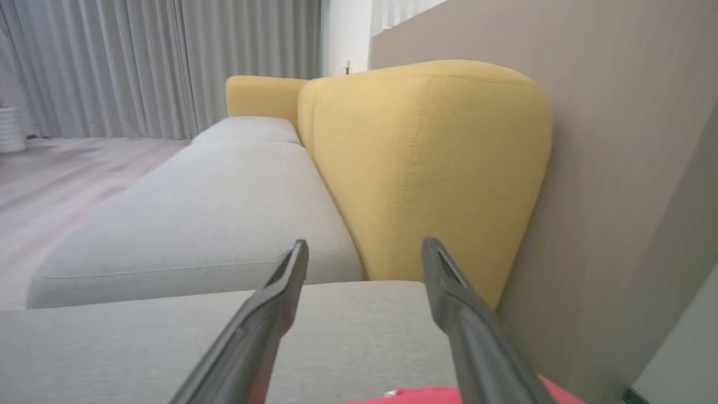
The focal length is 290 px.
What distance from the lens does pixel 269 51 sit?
313.8 centimetres

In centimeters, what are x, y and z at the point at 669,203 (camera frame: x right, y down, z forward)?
(41.5, 0.1, 36.3)

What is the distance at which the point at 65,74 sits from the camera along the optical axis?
2743mm

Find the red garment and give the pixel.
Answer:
[407, 399]

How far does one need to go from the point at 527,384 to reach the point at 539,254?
0.603m

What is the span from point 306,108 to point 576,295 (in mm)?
1600

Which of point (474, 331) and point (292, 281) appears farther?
point (292, 281)

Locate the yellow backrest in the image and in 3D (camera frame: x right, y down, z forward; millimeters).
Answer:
(424,167), at (105, -54, 461)

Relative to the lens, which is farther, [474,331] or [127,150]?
[127,150]

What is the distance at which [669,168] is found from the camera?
0.365 metres

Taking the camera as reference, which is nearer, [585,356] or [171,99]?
[585,356]

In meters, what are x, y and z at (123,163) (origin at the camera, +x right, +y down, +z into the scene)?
(-1.780, -0.289, 2.141)

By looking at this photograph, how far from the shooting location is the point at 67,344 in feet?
0.841

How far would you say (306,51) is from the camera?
10.608 feet

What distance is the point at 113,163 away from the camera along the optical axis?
2148mm

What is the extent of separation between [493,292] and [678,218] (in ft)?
1.082

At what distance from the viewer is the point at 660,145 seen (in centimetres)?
37.6

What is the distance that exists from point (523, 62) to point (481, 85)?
9.88 inches

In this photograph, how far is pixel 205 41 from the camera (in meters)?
2.958
